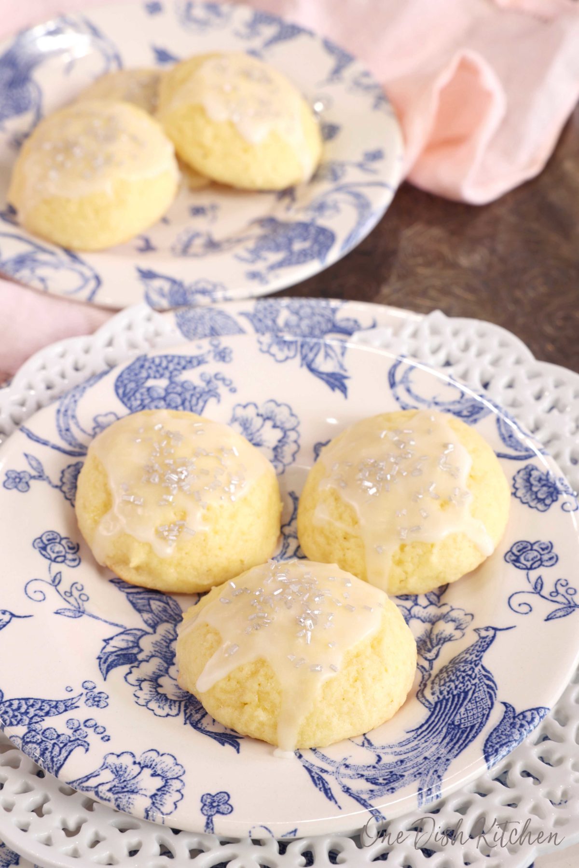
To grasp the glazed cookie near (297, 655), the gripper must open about 6.4 cm.
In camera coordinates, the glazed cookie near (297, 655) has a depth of 35.1 cm.
